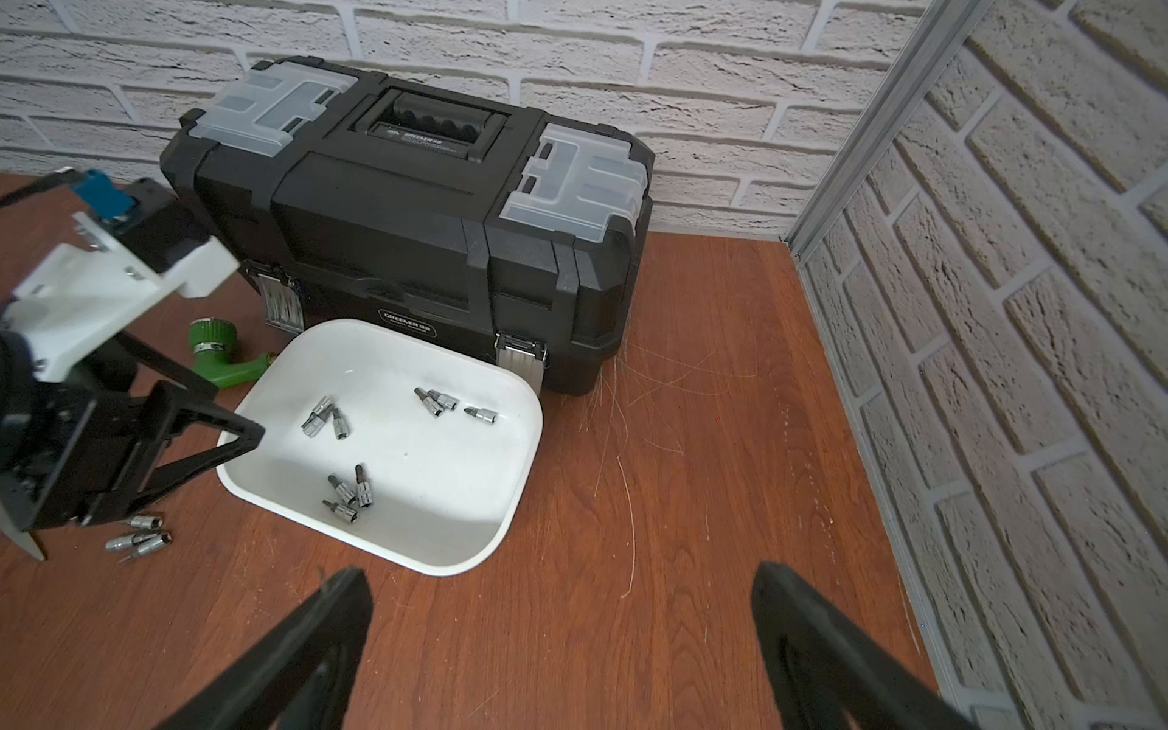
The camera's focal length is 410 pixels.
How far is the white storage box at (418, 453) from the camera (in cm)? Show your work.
Real size ≈ 24.4 cm
Edges: (251, 389), (521, 493)
Size in the image = √((521 - 251)² + (493 - 389)²) = 289 px
Depth = focal length × real size / size in the image = 410 × 24.4 / 289 = 34.6 cm
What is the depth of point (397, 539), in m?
0.35
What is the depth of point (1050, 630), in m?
0.30
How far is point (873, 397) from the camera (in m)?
0.47
